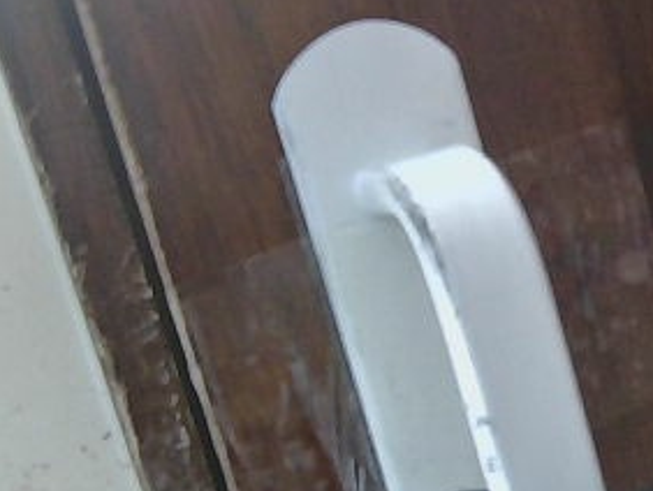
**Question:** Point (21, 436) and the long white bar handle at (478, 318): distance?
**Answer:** about 0.111 m

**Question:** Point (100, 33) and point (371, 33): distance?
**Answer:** about 0.062 m

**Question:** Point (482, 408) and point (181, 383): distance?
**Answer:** about 0.089 m

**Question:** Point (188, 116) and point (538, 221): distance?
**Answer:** about 0.066 m

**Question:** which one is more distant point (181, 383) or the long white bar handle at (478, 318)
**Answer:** point (181, 383)

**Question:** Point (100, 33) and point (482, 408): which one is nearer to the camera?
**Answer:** point (482, 408)

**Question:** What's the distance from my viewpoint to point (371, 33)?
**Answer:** about 0.162 m

